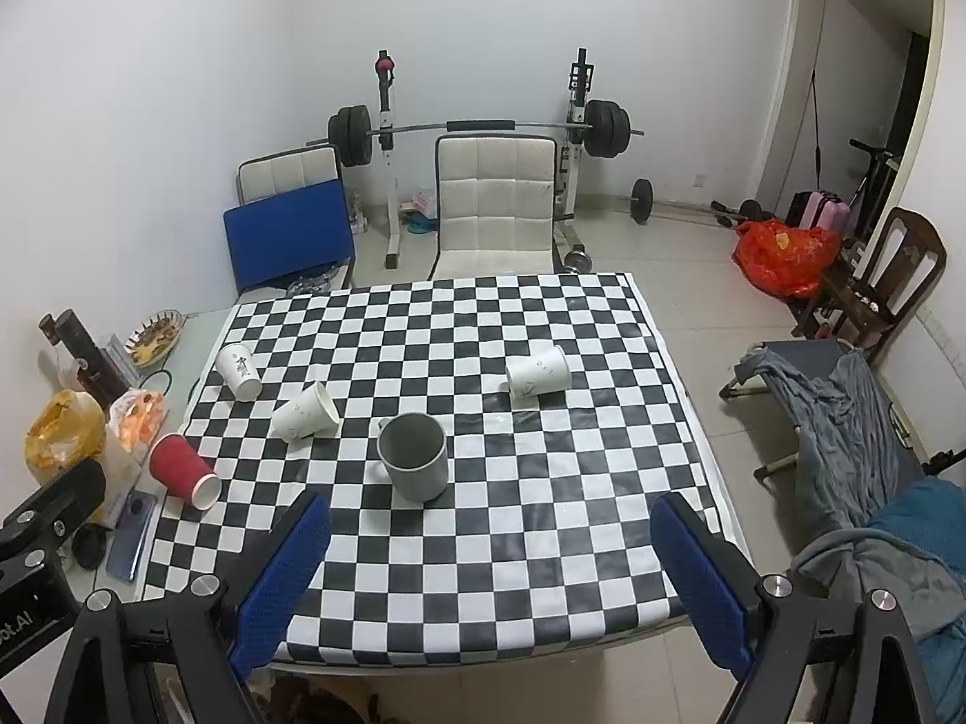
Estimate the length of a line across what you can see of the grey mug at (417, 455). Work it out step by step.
True size ≈ 11.9 cm
Edges: (397, 416), (438, 495)
Apparent size = sqrt((438 - 397)^2 + (495 - 416)^2) = 89 px
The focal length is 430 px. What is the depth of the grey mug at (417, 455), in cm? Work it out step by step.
Distance = focal length * true size / apparent size = 430 * 11.9 / 89 = 57.5 cm
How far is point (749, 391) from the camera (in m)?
1.614
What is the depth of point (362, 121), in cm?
178.9
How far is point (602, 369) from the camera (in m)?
0.733
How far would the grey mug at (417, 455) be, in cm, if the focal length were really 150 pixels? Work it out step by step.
Distance = focal length * true size / apparent size = 150 * 11.9 / 89 = 20.1 cm
